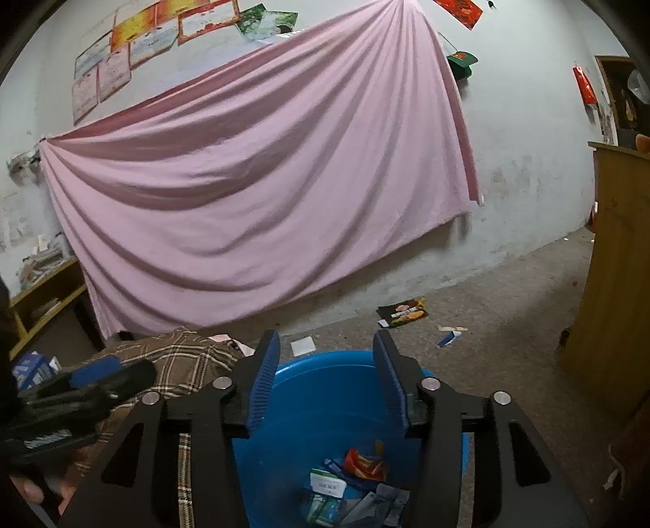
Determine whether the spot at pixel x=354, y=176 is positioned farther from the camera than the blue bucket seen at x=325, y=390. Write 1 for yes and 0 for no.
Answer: 1
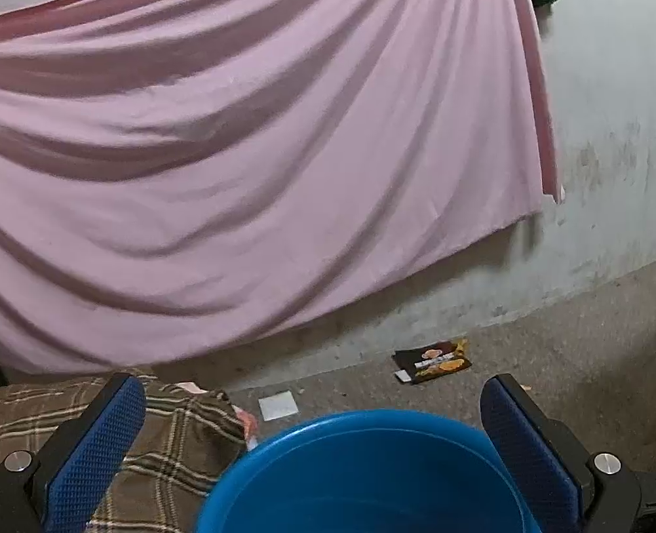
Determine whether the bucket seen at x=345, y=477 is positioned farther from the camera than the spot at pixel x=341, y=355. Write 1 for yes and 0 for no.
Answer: 0
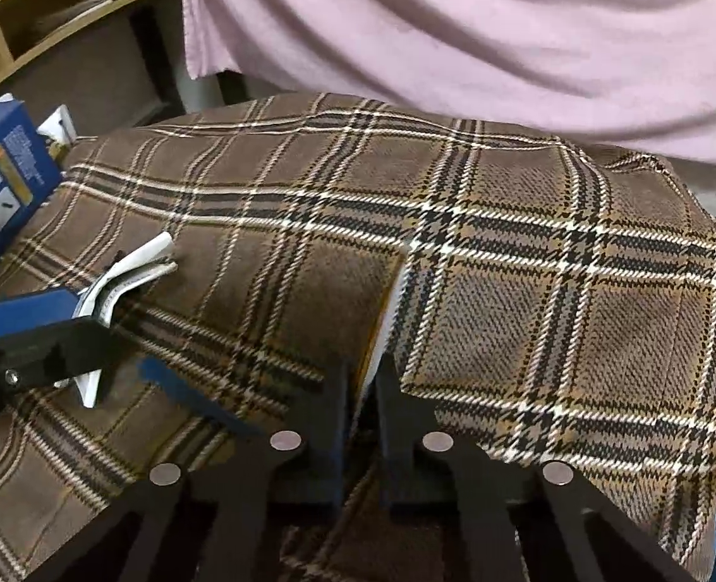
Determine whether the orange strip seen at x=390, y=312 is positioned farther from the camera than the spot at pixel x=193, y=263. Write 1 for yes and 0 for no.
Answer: 0
